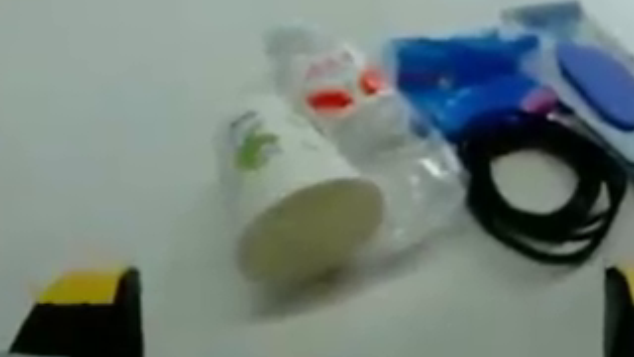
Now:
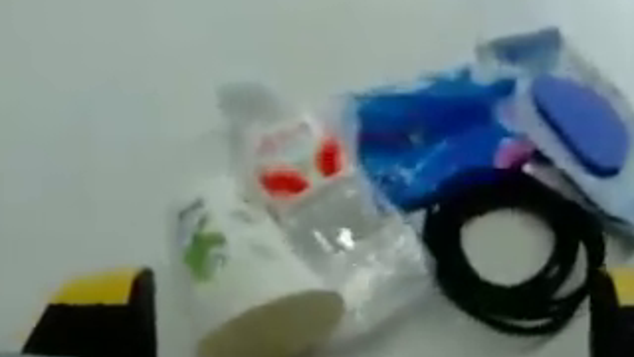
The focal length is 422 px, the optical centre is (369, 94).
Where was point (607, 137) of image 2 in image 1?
[626, 97]
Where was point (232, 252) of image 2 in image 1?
[284, 148]
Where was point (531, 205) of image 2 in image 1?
[555, 149]
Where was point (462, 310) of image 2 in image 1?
[493, 236]
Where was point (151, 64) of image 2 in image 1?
[197, 20]
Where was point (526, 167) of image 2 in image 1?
[550, 115]
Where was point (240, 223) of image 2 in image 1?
[291, 127]
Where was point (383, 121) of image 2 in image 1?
[419, 62]
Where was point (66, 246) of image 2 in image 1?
[108, 172]
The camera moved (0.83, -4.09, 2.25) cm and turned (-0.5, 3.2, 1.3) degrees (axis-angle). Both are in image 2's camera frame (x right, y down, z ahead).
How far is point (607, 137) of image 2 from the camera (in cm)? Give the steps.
In image 1: (626, 97)
Lens distortion: too large to triangulate
Estimated depth ≈ 30.9 cm
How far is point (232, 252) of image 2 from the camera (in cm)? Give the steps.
In image 1: (284, 148)
Lens distortion: too large to triangulate
Estimated depth ≈ 15.5 cm
